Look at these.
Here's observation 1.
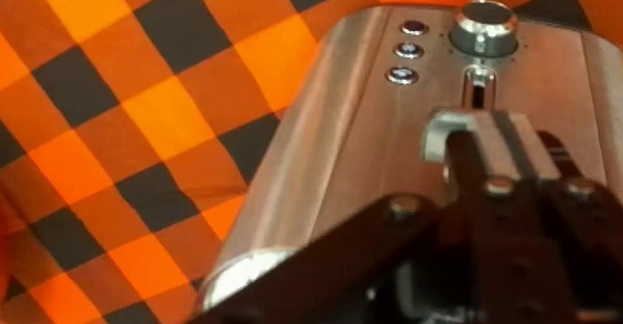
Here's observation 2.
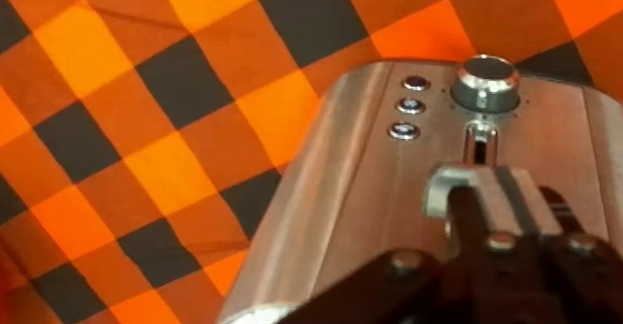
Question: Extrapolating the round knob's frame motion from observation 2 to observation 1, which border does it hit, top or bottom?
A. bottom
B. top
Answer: B.

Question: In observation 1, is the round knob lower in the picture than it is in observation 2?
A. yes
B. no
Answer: B.

